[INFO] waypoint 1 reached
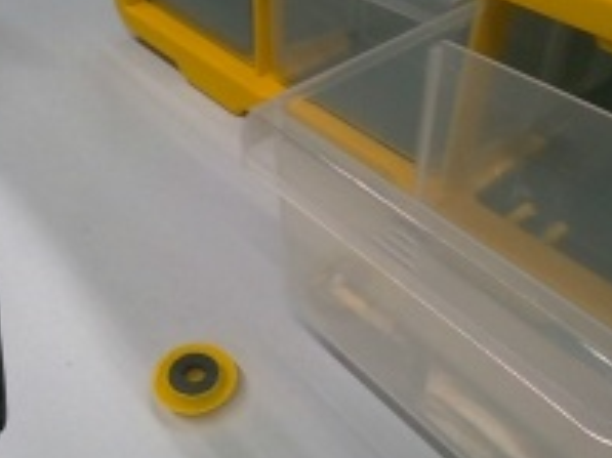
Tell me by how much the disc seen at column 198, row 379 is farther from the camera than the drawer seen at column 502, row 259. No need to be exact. 10 centimetres
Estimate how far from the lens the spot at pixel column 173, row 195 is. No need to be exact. 31 centimetres
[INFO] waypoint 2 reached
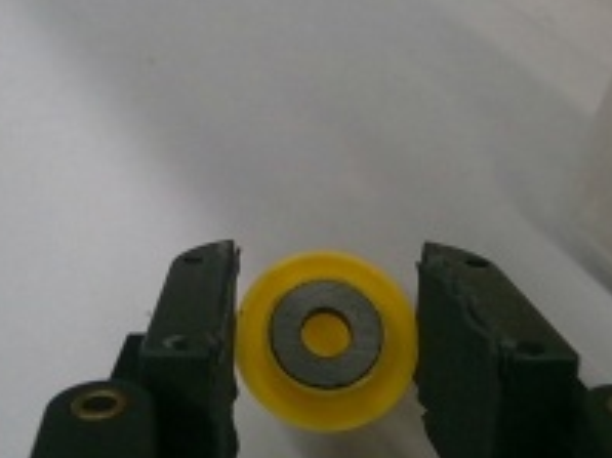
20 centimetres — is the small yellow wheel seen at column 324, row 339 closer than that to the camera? yes
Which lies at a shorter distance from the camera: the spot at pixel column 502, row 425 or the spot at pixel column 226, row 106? the spot at pixel column 502, row 425
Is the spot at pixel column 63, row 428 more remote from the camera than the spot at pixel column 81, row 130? no
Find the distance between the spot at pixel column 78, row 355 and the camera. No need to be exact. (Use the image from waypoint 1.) 24 centimetres
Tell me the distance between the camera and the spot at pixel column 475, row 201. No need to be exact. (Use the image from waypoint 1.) 24 centimetres
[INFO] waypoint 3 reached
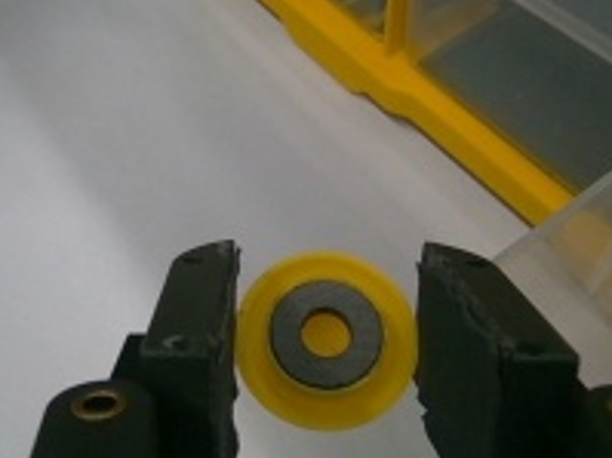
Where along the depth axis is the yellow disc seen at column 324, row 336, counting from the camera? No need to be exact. 9 centimetres
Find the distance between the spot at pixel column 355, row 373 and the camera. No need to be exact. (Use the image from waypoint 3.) 9 centimetres
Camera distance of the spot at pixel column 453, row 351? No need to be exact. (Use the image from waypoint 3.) 8 centimetres
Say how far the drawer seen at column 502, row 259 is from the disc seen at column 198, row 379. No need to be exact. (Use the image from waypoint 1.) 13 centimetres
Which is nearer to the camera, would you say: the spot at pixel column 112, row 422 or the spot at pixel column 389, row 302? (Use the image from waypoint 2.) the spot at pixel column 112, row 422
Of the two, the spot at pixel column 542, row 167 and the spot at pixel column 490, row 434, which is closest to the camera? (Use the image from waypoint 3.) the spot at pixel column 490, row 434
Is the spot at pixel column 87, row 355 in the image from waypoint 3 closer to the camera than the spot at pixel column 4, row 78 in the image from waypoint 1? yes
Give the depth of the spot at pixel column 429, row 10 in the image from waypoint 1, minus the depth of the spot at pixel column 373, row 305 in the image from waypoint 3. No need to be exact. 14 centimetres
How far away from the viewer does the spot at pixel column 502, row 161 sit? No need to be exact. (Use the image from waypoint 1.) 22 centimetres
